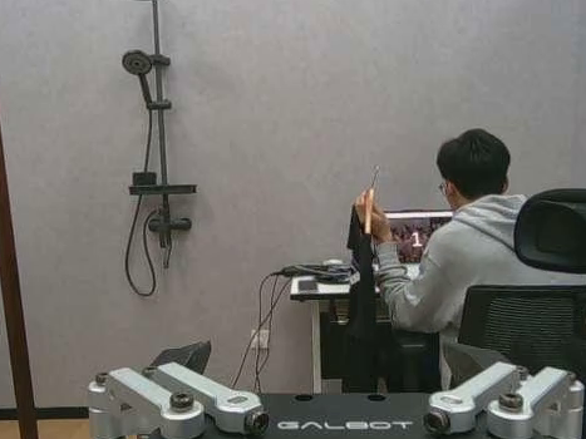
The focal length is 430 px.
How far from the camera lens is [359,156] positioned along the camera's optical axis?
2.028 meters

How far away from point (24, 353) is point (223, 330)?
89.3 cm

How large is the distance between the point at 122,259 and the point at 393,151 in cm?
138.5

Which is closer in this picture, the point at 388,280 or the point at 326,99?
the point at 388,280

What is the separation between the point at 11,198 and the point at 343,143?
1.576 m

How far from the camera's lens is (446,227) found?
117.8 cm

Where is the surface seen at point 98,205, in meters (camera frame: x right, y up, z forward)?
(-0.915, 0.068, 2.073)

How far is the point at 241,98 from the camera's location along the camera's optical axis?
2.015m

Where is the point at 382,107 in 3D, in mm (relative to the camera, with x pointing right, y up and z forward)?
(415, 519, 2007)

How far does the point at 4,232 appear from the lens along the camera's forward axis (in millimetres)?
1371

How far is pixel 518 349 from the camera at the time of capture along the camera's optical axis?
93.6 centimetres

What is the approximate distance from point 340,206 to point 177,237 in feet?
2.587

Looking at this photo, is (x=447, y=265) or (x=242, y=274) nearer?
(x=447, y=265)

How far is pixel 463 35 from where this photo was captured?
197.9cm

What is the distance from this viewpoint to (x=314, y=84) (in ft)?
6.572

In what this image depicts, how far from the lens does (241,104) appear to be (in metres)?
2.018
